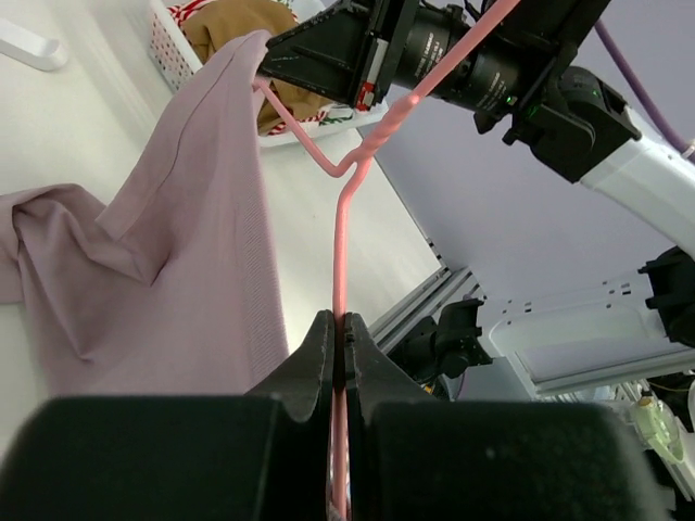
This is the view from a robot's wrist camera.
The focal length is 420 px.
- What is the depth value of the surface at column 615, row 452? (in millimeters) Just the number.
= 32
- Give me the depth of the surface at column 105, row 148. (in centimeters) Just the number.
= 48.1
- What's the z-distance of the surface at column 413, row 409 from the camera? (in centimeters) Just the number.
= 3.4
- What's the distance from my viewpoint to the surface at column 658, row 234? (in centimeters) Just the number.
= 69.0
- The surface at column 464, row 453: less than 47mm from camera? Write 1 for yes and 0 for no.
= 1
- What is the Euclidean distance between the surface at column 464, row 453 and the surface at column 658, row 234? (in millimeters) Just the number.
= 830
